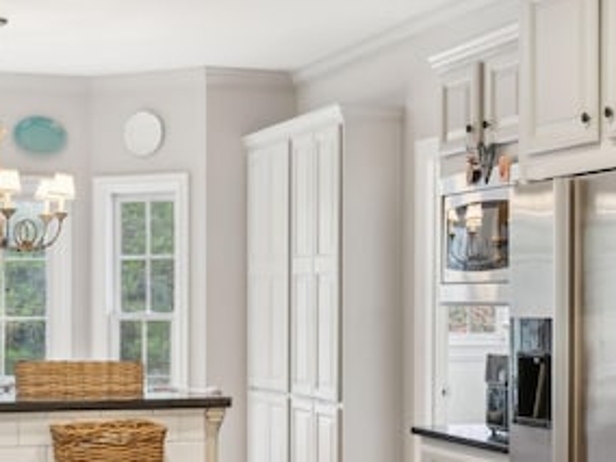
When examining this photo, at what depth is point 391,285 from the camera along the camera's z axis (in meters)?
6.28

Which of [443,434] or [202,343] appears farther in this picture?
[202,343]

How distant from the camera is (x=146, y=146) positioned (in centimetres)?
780

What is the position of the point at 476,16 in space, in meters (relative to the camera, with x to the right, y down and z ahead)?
(0.74, -0.94, 5.76)

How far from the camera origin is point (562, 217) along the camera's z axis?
12.3 ft

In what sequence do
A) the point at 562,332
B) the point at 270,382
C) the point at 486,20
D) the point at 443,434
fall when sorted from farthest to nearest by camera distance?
the point at 270,382, the point at 486,20, the point at 443,434, the point at 562,332

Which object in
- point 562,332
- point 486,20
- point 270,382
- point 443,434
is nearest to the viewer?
point 562,332

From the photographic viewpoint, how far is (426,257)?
6036 millimetres

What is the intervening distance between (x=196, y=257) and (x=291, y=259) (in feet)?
3.10

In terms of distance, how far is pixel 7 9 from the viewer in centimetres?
610

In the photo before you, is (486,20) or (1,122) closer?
(486,20)

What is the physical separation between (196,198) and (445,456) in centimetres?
338

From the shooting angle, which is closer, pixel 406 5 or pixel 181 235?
pixel 406 5

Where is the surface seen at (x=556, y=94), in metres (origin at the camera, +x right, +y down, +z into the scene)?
(0.75, -0.41, 3.92)

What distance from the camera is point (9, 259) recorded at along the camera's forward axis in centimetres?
787

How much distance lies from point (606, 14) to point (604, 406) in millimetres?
1114

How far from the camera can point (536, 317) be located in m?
3.88

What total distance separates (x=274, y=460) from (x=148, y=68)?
242 cm

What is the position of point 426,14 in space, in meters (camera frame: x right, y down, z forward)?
(0.55, -1.00, 6.08)

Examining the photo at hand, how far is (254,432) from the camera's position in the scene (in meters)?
7.22

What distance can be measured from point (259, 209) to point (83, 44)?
1.31 meters

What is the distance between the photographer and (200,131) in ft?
24.9

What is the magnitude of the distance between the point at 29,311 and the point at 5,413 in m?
4.66
